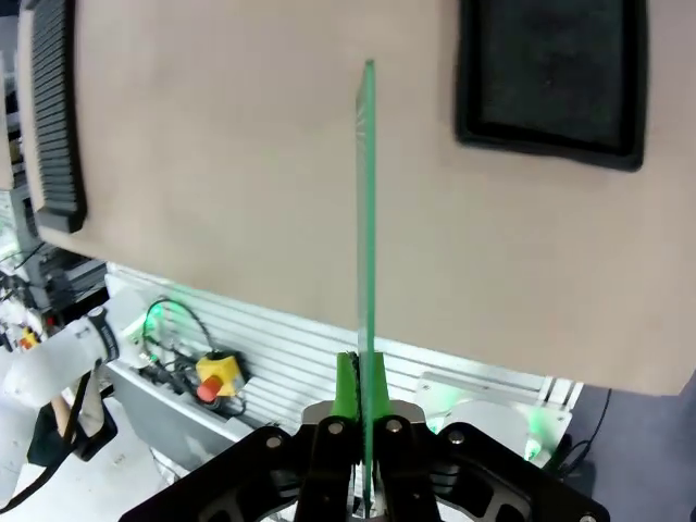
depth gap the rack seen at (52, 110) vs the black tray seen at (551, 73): 0.28 m
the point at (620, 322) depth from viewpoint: 0.28 m
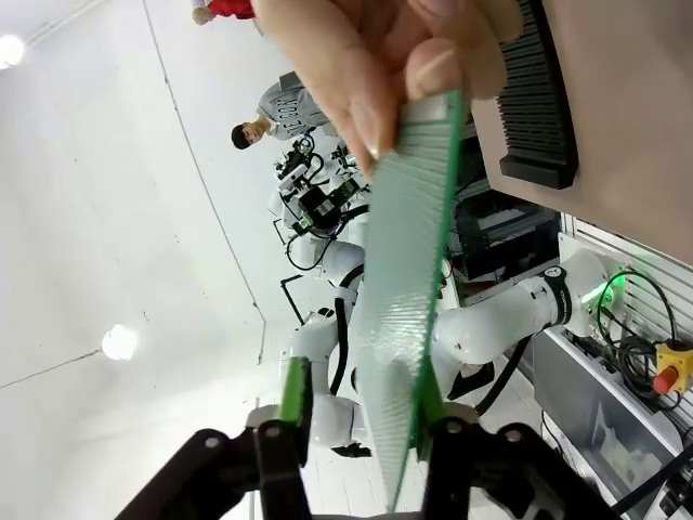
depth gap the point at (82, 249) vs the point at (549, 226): 2.35 m
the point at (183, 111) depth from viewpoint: 4.33 m
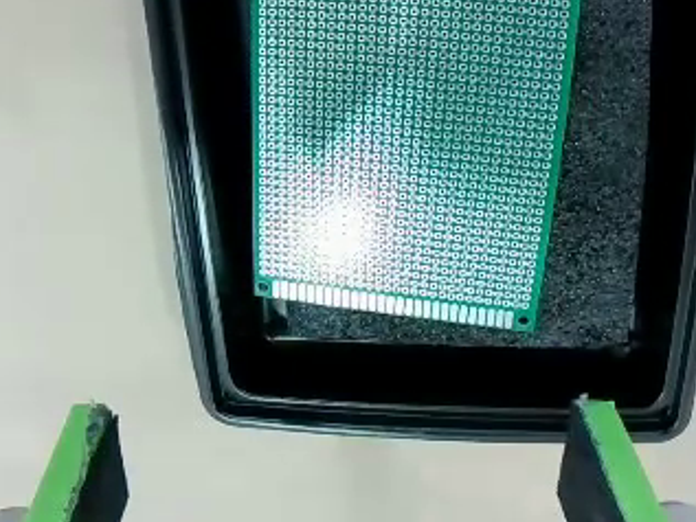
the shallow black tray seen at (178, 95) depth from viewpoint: 0.19 m
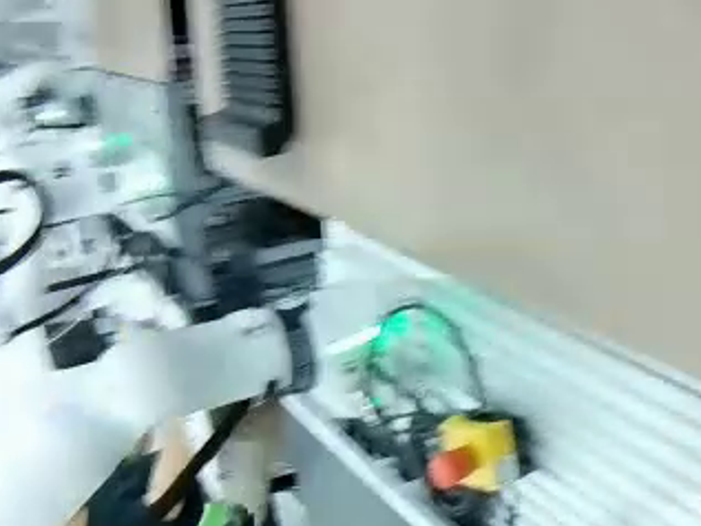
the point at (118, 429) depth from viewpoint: 0.93 m
